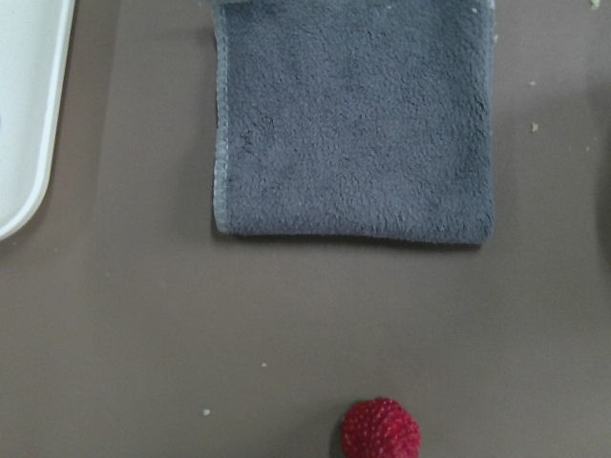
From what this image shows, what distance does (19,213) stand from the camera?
192 millimetres

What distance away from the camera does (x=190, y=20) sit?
0.710ft

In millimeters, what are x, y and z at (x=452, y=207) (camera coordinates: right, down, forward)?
(63, -9, 192)

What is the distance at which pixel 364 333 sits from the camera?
0.198 metres

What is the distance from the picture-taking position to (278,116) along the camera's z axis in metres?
0.199

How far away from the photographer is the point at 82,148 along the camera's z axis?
20.8cm

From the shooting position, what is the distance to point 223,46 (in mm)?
208

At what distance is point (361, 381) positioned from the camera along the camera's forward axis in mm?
195

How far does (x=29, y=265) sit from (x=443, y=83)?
0.206m

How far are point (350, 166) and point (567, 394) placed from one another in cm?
13.9

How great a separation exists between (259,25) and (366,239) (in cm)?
11.1

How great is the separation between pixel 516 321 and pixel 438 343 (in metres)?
0.037

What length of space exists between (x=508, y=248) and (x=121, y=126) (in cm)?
18.9

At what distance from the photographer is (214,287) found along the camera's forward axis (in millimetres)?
200

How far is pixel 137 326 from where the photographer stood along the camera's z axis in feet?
0.650

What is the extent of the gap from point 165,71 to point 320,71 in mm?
75

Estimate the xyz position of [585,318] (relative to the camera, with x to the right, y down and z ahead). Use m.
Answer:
(0.126, 0.041, 0.199)

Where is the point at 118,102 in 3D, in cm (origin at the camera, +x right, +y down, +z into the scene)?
(-9.0, -6.0, 21.1)
